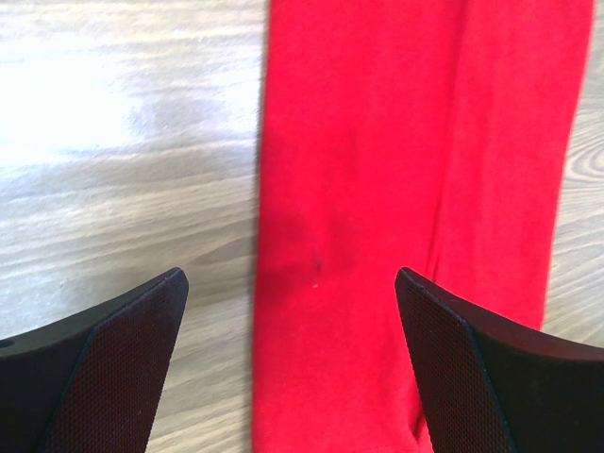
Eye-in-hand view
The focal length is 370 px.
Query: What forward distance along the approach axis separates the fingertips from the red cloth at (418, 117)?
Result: 104 mm
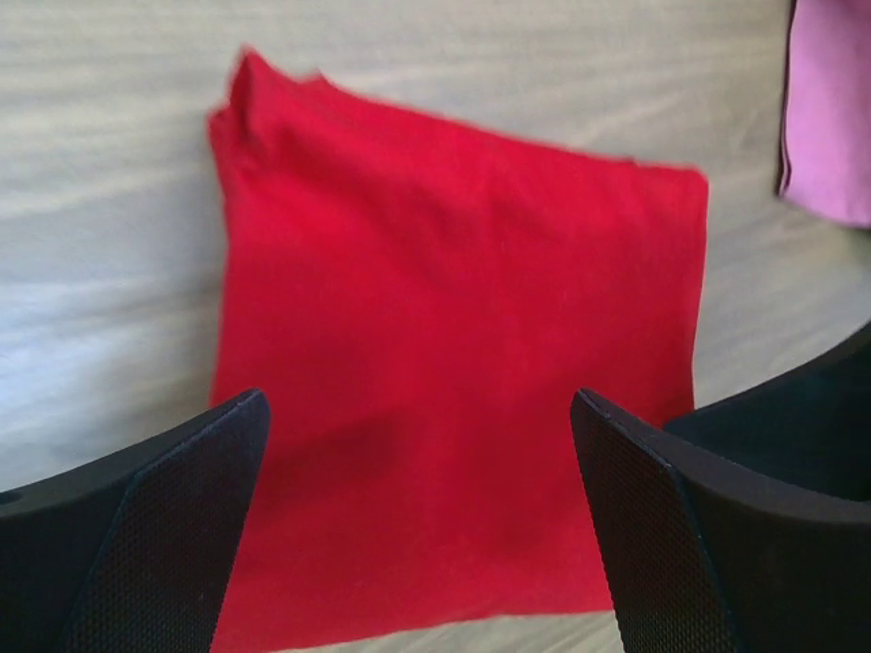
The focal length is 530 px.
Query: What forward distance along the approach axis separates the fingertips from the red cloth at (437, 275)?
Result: 78 mm
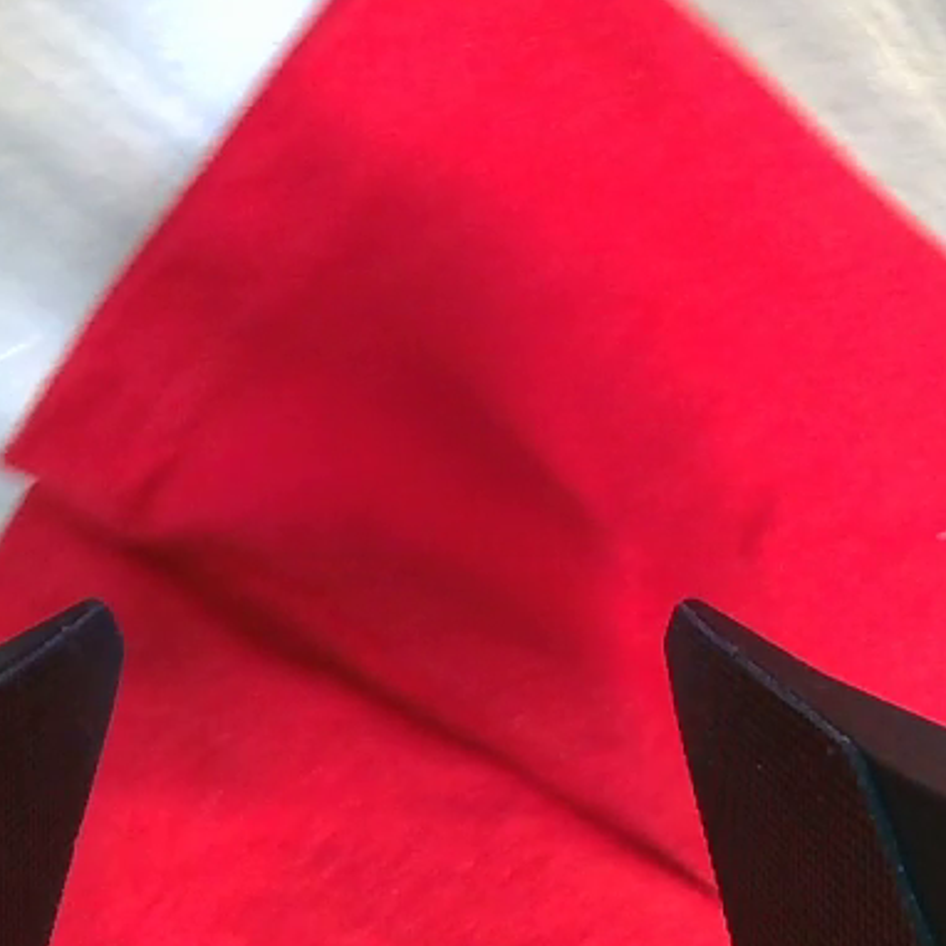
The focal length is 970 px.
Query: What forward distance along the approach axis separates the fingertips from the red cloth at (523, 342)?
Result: 40 mm
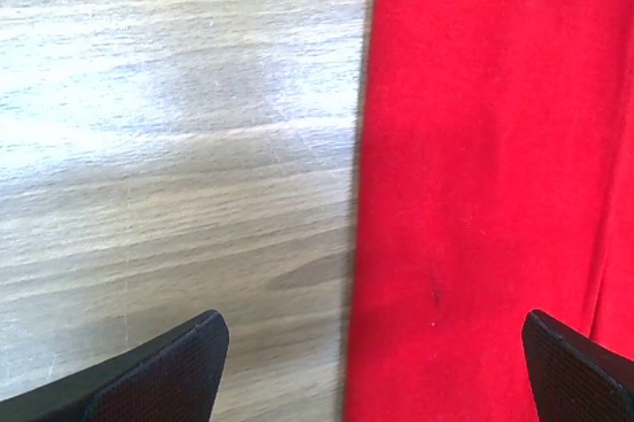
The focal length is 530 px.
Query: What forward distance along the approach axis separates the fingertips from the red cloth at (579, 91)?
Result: 112 mm
